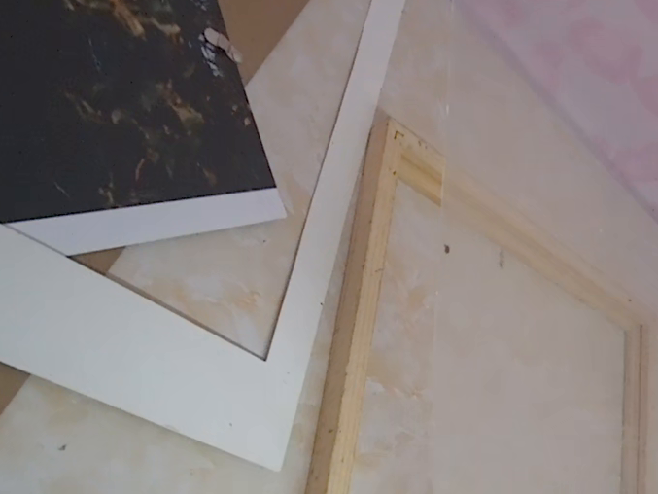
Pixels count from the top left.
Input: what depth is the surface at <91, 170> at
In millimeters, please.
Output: 332 mm.
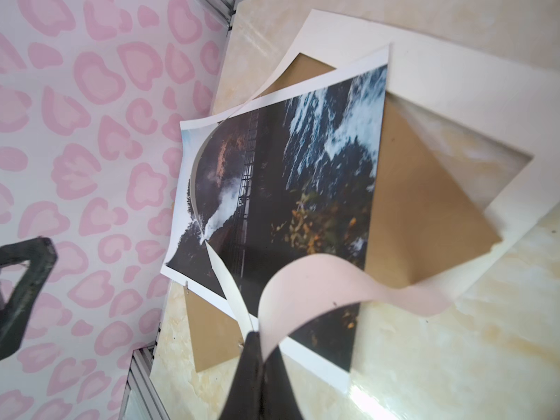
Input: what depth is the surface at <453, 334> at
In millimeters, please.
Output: 190 mm.
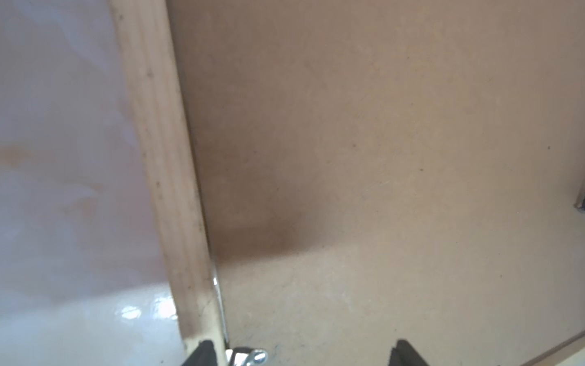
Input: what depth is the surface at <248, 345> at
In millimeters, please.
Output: 128 mm.
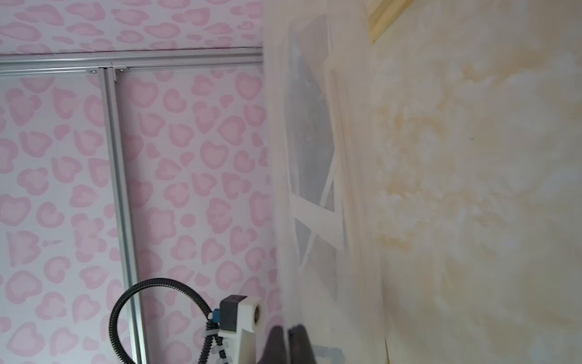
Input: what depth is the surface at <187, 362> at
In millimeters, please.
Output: 777 mm.
